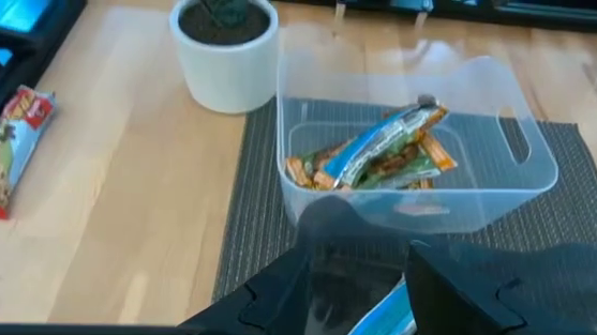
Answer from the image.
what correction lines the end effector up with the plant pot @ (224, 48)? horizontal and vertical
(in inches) 3.3 in left, 2.9 in up.
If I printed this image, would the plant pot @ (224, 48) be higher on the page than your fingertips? Yes.
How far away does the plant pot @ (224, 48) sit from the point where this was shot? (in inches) 11.1 in.
